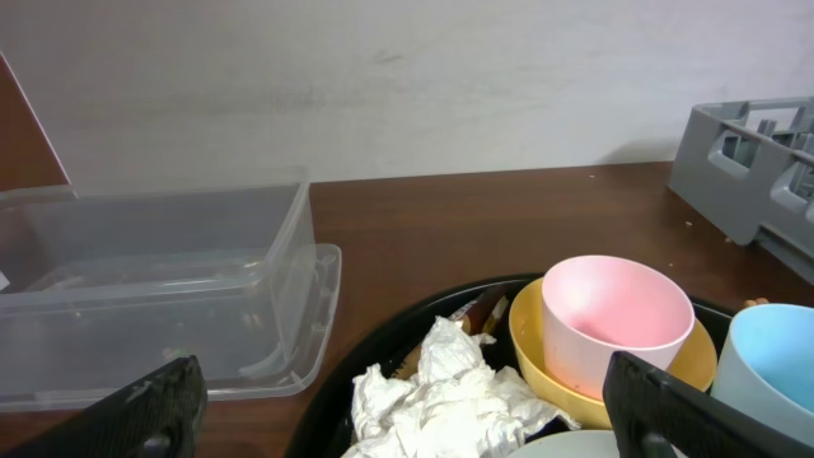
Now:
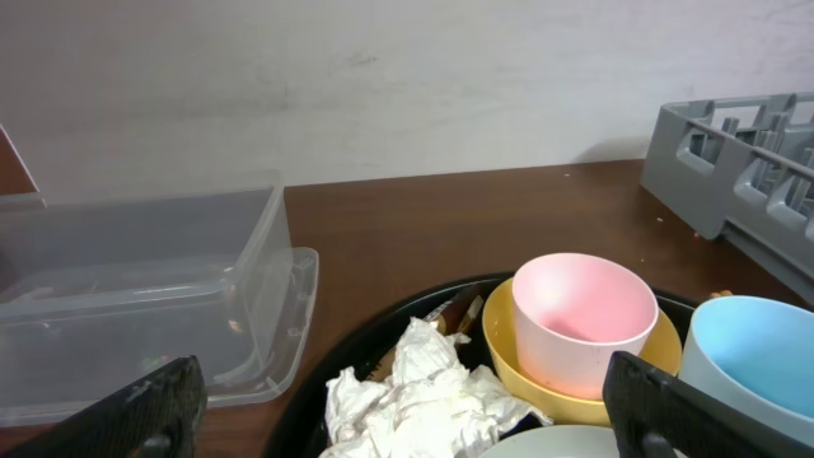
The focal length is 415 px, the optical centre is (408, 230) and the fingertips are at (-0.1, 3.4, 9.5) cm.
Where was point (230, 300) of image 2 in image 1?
[258, 295]
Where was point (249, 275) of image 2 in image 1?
[277, 270]
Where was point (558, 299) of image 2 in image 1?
[588, 302]
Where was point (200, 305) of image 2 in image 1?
[227, 299]
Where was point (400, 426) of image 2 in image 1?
[426, 425]
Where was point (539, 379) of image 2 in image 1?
[568, 382]
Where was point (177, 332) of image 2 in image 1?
[204, 325]
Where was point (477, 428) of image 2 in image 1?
[502, 429]
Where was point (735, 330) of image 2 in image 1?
[776, 339]
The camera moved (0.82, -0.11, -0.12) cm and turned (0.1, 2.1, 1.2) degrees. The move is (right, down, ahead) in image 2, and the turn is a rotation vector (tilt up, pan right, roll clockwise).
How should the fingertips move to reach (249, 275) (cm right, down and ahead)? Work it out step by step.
Same point in image 1: (277, 270)
Lens distortion: small
With the camera's turn undone = (277, 270) rotated by (-0.1, -2.1, -1.2) degrees = (261, 274)
Shift in x = 261 - 249 = 12 px
Pixels from centre = 261 - 408 = -147 px
Depth = (focal length * move right - pixels from centre * move ahead) / shift = (415 * 0.82 - (-147) * (-0.12)) / 12 = (340.3 - 17.64) / 12 = 322.66 / 12 = 26.9 cm
Right of the camera = (x - centre x) * depth / focal length = (249 - 408) * 26.9 / 415 = -10.3 cm
Down from the camera = (y - centre y) * depth / focal length = (275 - 230) * 26.9 / 415 = 2.9 cm
Offset = (right, down, depth) - fingertips = (-10.3, 2.9, 26.9) - (-0.1, 3.4, 9.5) = (-10.2, -0.5, 17.4) cm
Would the fingertips close on that exact spot? no
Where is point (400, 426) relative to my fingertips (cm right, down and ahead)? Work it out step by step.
Same point in image 1: (426, 425)
Lens distortion: small
With the camera's turn undone = (426, 425) rotated by (-0.1, -2.1, -1.2) degrees = (415, 425)
Shift in x = 415 - 400 = 15 px
Pixels from centre = 415 - 408 = 7 px
Depth = (focal length * move right - pixels from centre * move ahead) / shift = (415 * 0.82 - 7 * (-0.12)) / 15 = (340.3 - (-0.84)) / 15 = 341.14 / 15 = 22.7 cm
Right of the camera = (x - centre x) * depth / focal length = (400 - 408) * 22.7 / 415 = -0.4 cm
Down from the camera = (y - centre y) * depth / focal length = (426 - 230) * 22.7 / 415 = 10.7 cm
Offset = (right, down, depth) - fingertips = (-0.4, 10.7, 22.7) - (-0.1, 3.4, 9.5) = (-0.3, 7.3, 13.2) cm
Would the fingertips close on that exact spot? no
